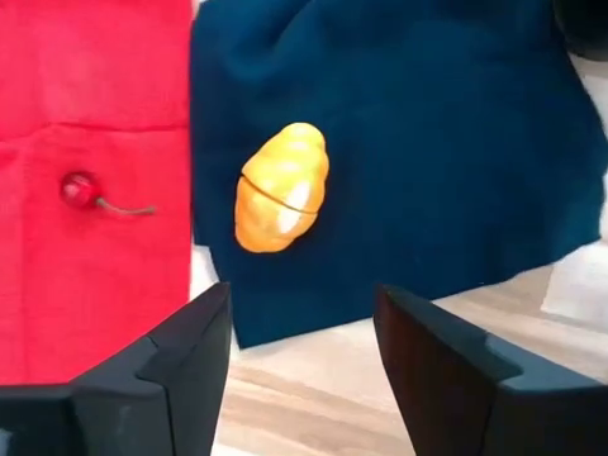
Prompt: If this photo were printed as a transparency, would the small red cherry at pixel [80, 190] appear on the left or right when viewed face-up?
Response: left

Prompt: Were the small red cherry at pixel [80, 190] moved across to the gripper's other side, would it appear right of the gripper in the image?
Response: yes

